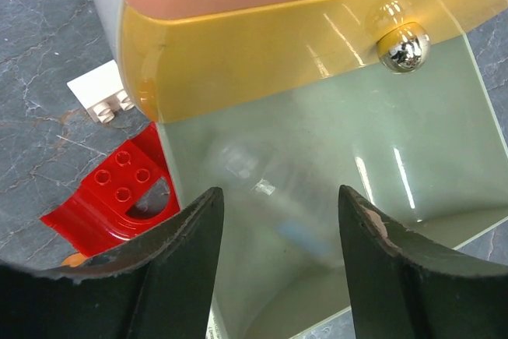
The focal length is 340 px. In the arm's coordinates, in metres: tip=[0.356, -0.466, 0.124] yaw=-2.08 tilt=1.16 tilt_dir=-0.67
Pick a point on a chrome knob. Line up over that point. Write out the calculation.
Chrome knob: pixel (404, 46)
Where the gripper would land: (242, 209)
Gap right in the image ≈ 0.044 m
Gap up in the image ≈ 0.060 m
Image right, in the arm's axes = (cos(yaw), sin(yaw)) = (cos(-2.08), sin(-2.08)) = (-0.487, -0.873)
Image up, in the arm's axes = (-sin(yaw), cos(yaw)) = (0.873, -0.487)
Move = gap right × image right + gap up × image up = 0.044 × (-0.487, -0.873) + 0.060 × (0.873, -0.487) = (0.031, -0.068) m
Goal = tip + move = (0.356, -0.466) + (0.031, -0.068) = (0.387, -0.534) m
Distance to move = √(0.031² + (-0.068)²) = 0.075 m
Lined up before the move (within 0.02 m)? 0.075 ≥ 0.02, so no
